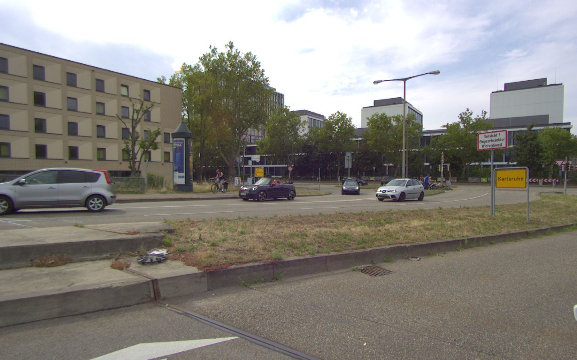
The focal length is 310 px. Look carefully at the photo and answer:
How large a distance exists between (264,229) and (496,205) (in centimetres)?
1118

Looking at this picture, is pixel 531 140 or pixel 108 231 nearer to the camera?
pixel 108 231

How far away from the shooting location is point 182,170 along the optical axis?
79.1 feet

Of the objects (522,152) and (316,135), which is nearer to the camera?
(522,152)

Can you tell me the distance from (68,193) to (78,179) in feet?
2.00

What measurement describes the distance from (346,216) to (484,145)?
6.47 m

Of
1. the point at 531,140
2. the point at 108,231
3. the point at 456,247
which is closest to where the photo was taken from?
the point at 108,231

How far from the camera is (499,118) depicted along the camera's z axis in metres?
73.8

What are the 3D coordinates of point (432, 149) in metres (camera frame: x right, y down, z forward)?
(26.82, -5.46, 59.08)

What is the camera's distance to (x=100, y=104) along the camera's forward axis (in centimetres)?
3952

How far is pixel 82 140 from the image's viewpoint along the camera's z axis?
3779cm

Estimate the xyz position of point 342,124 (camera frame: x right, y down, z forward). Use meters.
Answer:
(11.22, -11.19, 65.60)

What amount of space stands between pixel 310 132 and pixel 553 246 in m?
65.8

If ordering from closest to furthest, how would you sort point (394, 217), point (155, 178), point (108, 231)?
point (108, 231) → point (394, 217) → point (155, 178)

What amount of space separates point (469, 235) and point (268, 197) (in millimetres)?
12552

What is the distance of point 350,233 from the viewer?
6507 mm

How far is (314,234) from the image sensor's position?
6.21 metres

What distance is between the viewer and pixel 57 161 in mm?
35536

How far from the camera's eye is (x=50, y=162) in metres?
35.0

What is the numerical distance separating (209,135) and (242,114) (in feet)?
26.4

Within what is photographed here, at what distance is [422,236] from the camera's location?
6.90 m

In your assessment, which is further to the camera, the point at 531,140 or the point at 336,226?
the point at 531,140

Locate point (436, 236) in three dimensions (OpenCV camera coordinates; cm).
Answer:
(325, 120, 693)
